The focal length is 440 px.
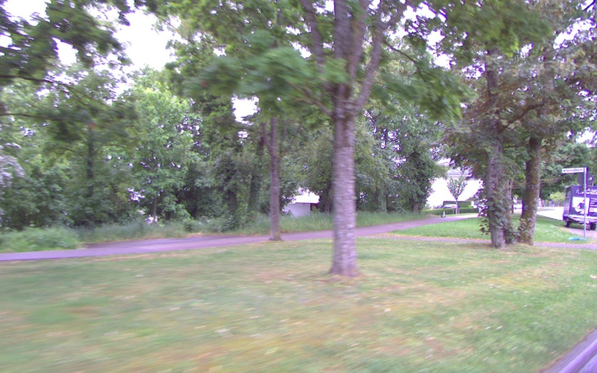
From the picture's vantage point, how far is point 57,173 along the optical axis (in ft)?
88.3

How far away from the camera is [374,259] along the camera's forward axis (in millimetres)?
9785

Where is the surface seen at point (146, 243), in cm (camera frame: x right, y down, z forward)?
(-570, 206, 1588)

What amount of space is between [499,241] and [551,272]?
13.9 feet

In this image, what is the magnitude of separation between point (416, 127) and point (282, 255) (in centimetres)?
2683

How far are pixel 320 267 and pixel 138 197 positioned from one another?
3301cm

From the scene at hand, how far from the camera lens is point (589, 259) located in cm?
1203

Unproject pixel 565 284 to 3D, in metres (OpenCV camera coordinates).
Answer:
(4.63, 1.66, 8.08)

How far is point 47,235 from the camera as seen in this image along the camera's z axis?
14209mm

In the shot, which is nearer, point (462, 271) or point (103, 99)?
point (462, 271)

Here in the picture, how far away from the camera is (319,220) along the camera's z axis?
2512cm

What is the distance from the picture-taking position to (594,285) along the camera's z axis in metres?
8.08

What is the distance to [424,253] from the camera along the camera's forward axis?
11481 millimetres

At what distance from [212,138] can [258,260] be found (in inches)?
619

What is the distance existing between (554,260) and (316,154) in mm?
15569

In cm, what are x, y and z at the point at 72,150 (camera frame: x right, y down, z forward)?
(-1141, -176, 2129)

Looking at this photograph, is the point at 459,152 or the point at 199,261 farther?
the point at 459,152

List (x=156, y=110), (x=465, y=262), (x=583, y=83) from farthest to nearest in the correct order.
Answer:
1. (x=156, y=110)
2. (x=583, y=83)
3. (x=465, y=262)

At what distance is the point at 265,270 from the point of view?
7.53 metres

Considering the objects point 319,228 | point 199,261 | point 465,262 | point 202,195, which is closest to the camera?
point 199,261

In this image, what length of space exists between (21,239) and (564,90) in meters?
16.3

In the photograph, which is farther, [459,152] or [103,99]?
[459,152]

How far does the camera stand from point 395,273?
25.1 ft
